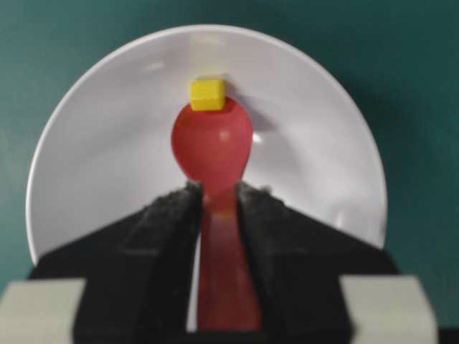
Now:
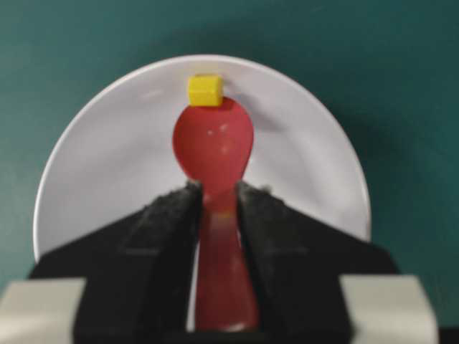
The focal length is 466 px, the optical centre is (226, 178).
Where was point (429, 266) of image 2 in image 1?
[438, 256]
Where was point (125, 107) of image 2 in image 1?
[122, 81]
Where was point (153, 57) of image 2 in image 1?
[152, 20]
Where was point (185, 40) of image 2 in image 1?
[187, 2]
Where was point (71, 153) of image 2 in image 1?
[63, 130]
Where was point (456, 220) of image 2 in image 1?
out of view
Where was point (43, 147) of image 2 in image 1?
[34, 116]
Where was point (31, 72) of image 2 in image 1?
[19, 32]
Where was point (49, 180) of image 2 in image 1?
[40, 160]
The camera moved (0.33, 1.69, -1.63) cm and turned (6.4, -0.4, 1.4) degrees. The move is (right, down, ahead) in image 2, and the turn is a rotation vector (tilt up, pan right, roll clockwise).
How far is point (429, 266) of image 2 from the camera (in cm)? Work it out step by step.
Match in image 1: (438, 256)
Lens distortion: small
With the camera's turn undone = (438, 256) rotated by (-6.4, 0.4, -1.4) degrees = (450, 306)
Shift in y = 306 - 266 = 40 px
Pixels from centre = 306 - 178 = 128 px
Depth = (focal length * move down - pixels from centre * move ahead) / shift = (466 * 1.69 - 128 * (-1.63)) / 40 = (787.54 - (-208.64)) / 40 = 996.18 / 40 = 24.9 cm
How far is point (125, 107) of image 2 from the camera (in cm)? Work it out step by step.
Match in image 1: (122, 81)
Lens distortion: small
With the camera's turn undone = (122, 81) rotated by (-6.4, 0.4, -1.4) degrees = (125, 137)
Shift in y = 137 - 107 = 30 px
Pixels from centre = 137 - 178 = -41 px
Depth = (focal length * move down - pixels from centre * move ahead) / shift = (466 * 1.69 - (-41) * (-1.63)) / 30 = (787.54 - 66.83) / 30 = 720.71 / 30 = 24.0 cm
